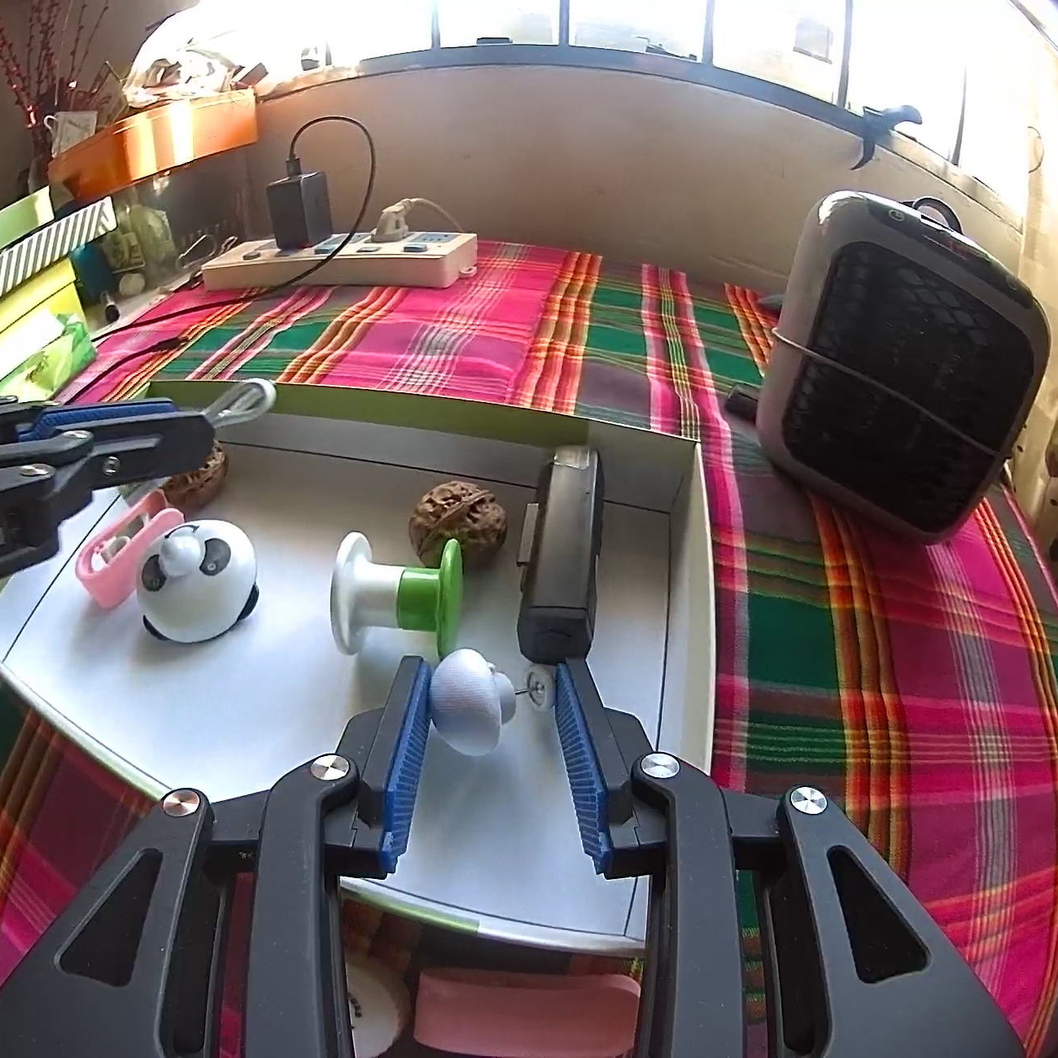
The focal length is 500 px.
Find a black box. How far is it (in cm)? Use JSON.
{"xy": [561, 554], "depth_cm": 13.3}
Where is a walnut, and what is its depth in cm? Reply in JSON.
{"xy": [458, 521], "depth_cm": 14.6}
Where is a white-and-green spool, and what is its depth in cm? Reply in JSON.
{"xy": [399, 590], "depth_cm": 12.7}
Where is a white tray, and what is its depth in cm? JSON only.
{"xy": [686, 570], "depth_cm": 14.0}
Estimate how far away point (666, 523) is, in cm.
17.4
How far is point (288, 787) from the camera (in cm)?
7.1
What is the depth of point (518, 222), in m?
0.448
